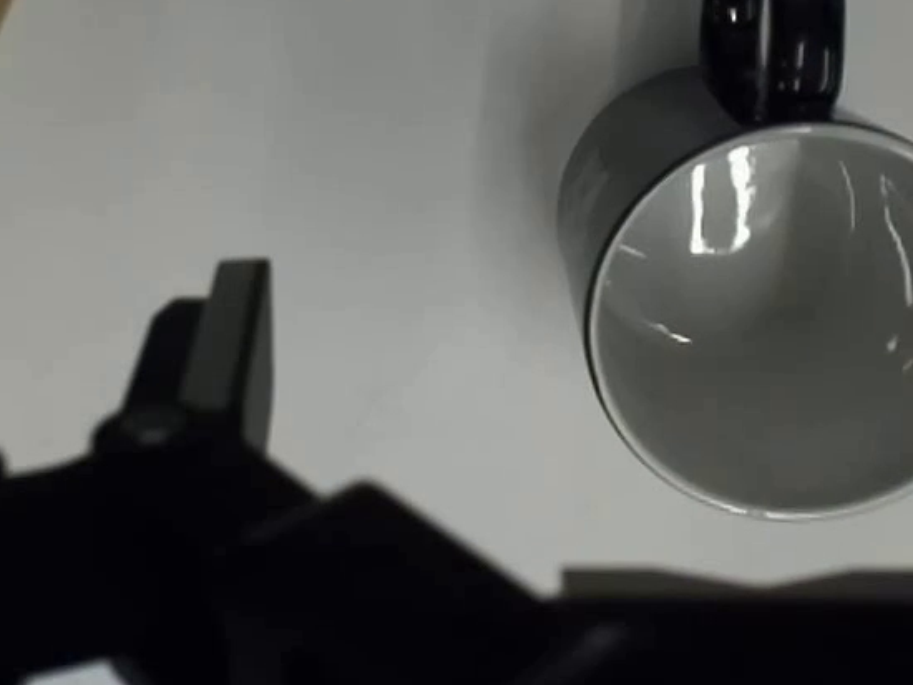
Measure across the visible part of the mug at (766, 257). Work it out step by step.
True span ≈ 11.7 cm
Edge pixels: (659, 77), (905, 492)
Span in the image = √((905 - 659)² + (492 - 77)²) = 482 px
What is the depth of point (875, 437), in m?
0.272
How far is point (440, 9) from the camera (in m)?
0.339
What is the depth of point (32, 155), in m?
0.357
